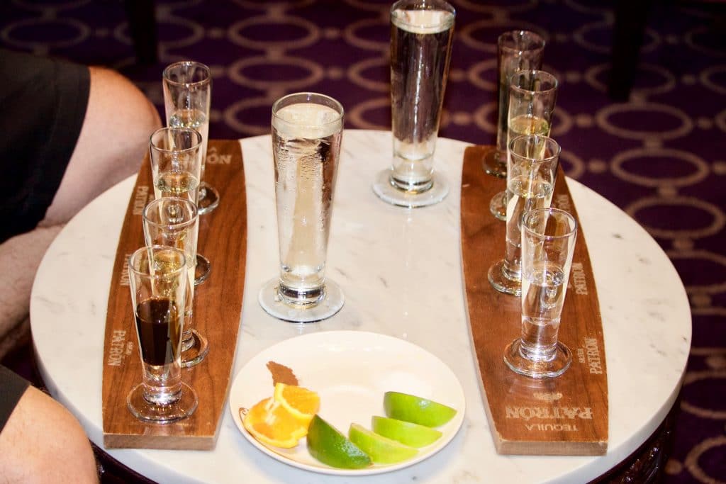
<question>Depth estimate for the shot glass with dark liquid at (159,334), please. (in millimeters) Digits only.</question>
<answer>1032</answer>
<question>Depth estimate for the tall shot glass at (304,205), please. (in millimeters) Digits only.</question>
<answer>1141</answer>
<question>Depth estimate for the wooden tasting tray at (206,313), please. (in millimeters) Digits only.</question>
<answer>1158</answer>
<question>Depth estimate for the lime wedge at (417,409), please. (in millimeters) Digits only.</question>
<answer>1050</answer>
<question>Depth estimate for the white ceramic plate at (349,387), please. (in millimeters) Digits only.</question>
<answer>1103</answer>
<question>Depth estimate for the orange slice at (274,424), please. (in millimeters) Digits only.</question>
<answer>1039</answer>
